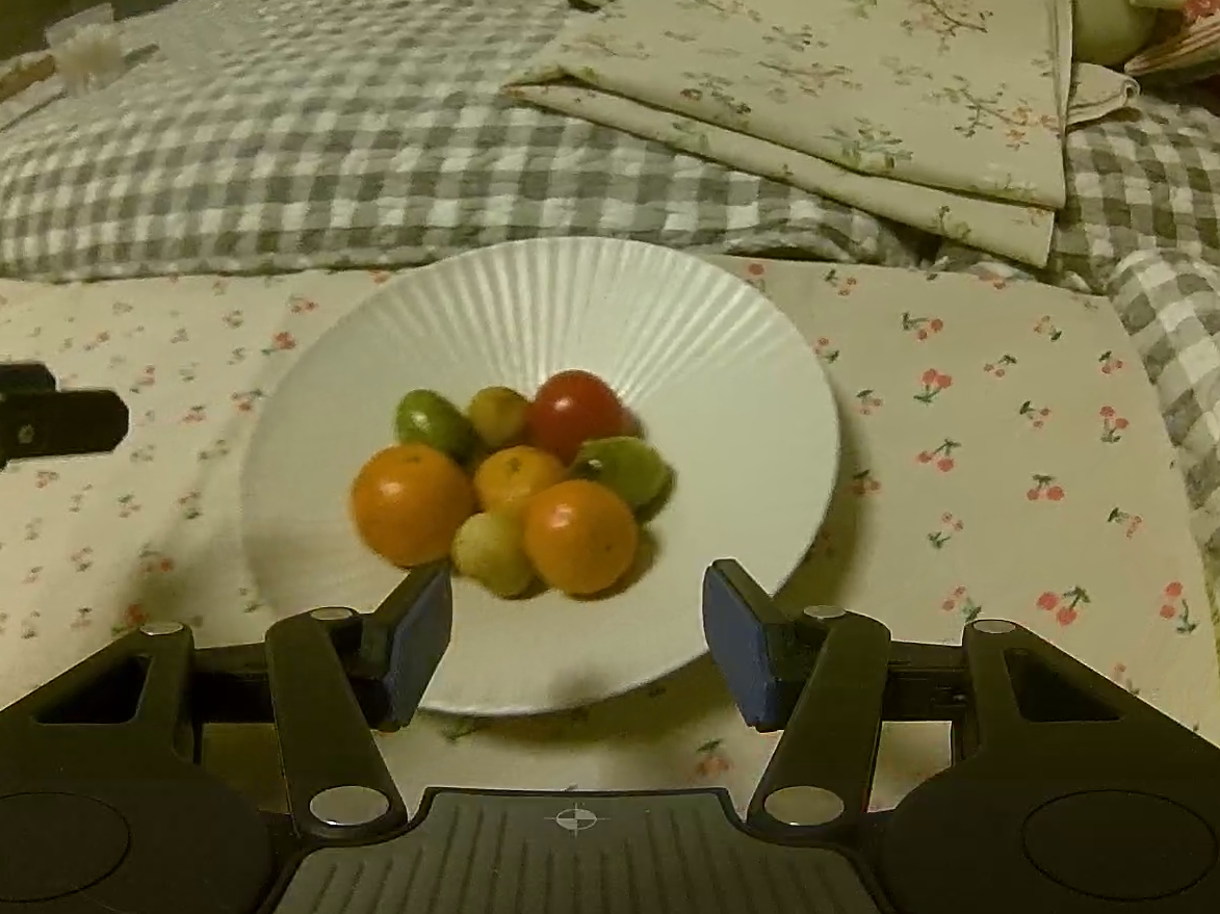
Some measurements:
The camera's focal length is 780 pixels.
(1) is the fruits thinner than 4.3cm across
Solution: no
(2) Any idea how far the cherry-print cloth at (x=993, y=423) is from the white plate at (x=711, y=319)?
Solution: About 11.8cm.
